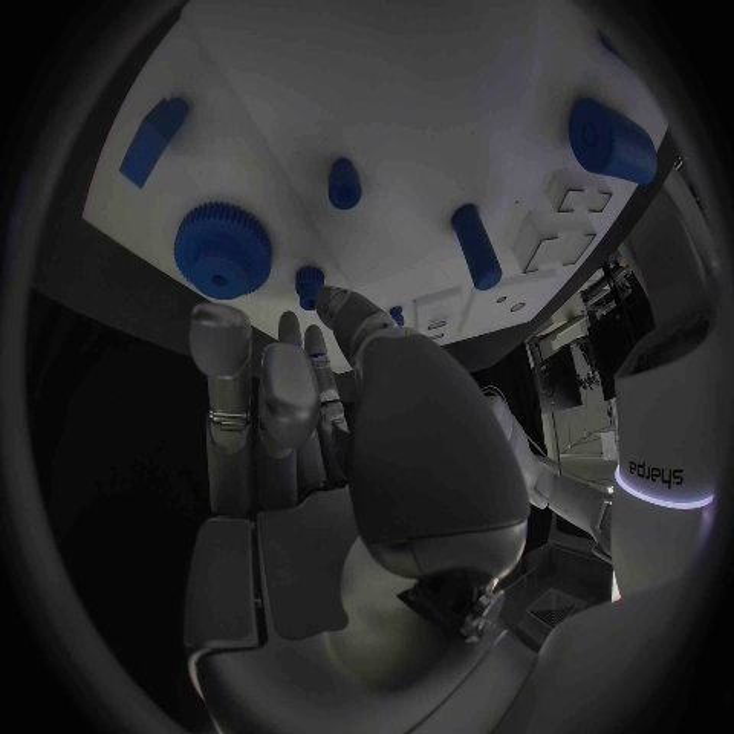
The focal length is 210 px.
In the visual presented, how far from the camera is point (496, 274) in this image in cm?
8.8

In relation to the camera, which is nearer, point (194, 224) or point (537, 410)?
point (194, 224)

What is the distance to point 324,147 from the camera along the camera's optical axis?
64 millimetres

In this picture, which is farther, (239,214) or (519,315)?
(519,315)

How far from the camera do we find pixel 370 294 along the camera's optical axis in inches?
7.34

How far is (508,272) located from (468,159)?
0.478ft

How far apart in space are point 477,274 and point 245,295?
0.168m

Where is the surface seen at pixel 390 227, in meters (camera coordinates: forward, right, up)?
(0.106, 0.016, 0.062)

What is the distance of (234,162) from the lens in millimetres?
67

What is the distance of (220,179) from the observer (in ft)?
0.233

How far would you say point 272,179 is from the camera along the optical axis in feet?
0.264

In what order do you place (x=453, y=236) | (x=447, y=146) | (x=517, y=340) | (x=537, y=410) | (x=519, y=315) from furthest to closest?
(x=537, y=410), (x=517, y=340), (x=519, y=315), (x=453, y=236), (x=447, y=146)

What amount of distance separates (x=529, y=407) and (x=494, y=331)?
1306mm

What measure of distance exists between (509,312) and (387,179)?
0.862 ft

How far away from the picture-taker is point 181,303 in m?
0.139

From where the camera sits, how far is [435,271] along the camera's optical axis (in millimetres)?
168

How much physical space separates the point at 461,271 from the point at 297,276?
0.144 metres

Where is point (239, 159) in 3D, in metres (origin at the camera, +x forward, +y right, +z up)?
(0.067, -0.057, 0.076)

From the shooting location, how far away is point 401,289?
18.8cm

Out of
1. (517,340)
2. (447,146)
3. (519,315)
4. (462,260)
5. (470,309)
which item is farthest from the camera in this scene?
(517,340)

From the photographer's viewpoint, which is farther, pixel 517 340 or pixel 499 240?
pixel 517 340

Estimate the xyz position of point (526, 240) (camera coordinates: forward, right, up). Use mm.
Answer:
(121, 131, 79)
